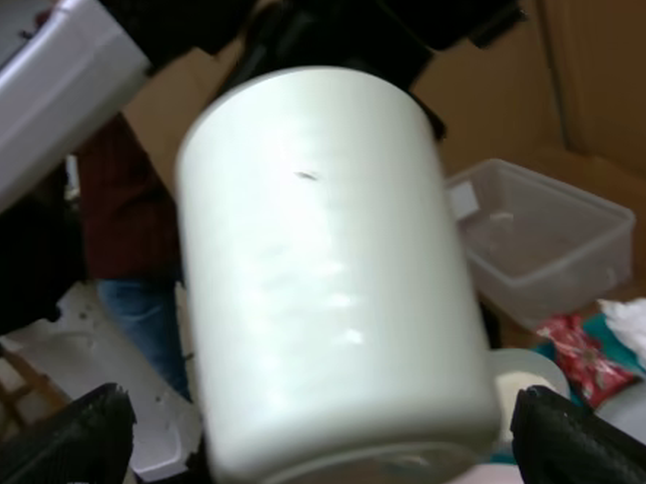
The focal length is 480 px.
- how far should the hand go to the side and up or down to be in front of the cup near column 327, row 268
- The move is 0 centimetres right and 3 centimetres up.
